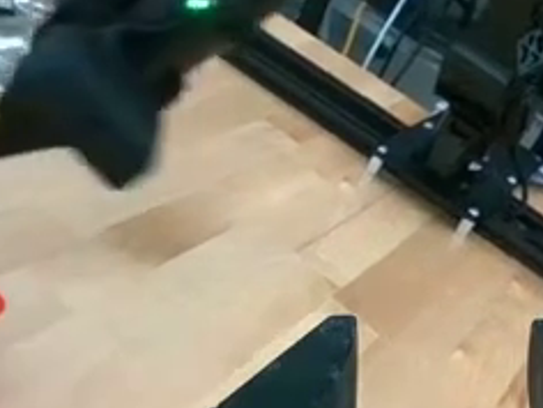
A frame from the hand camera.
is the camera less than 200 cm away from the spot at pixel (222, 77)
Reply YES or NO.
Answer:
YES
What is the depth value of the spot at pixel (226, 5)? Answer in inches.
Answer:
13.2 in
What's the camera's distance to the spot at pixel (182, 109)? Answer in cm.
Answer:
70.5 cm
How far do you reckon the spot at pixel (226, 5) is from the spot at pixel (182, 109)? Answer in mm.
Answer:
375 mm
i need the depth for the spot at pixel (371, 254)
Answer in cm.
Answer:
61.9 cm
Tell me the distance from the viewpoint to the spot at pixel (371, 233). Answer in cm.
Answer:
64.2 cm
